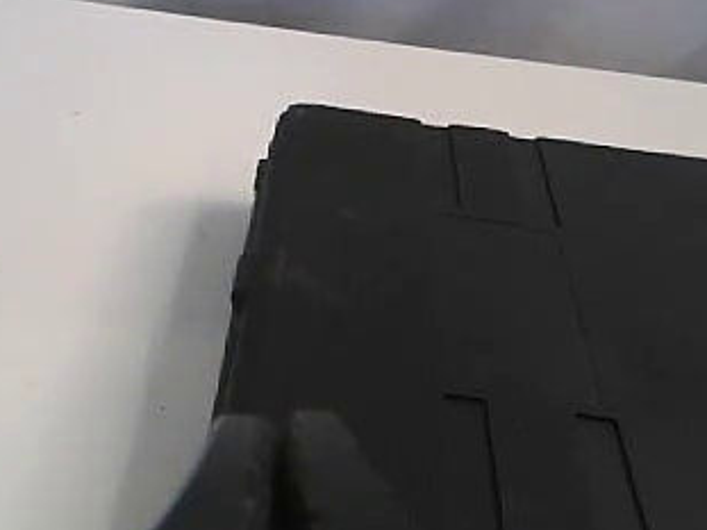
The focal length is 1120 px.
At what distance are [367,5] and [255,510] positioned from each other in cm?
77.4

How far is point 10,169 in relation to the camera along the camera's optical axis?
0.50 metres

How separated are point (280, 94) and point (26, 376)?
0.869 feet

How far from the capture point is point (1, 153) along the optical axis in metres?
0.51

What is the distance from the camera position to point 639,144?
621 millimetres

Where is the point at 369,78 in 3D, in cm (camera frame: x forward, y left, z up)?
(64.1, -0.9, 10.7)

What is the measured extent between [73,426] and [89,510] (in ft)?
0.13

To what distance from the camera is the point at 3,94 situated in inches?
22.13

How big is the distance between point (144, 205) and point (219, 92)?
0.13 m

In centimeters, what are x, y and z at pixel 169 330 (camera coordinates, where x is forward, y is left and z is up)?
(42.4, 7.0, -2.5)

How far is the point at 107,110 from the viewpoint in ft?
1.85

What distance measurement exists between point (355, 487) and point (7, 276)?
367 mm

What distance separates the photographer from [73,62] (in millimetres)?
603

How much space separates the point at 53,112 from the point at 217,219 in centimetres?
12.2

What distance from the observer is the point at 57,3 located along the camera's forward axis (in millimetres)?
668

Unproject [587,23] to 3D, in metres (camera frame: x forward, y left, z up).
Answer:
(0.851, -0.174, 0.181)

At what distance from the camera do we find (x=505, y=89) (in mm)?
655

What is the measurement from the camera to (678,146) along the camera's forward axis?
0.63 meters
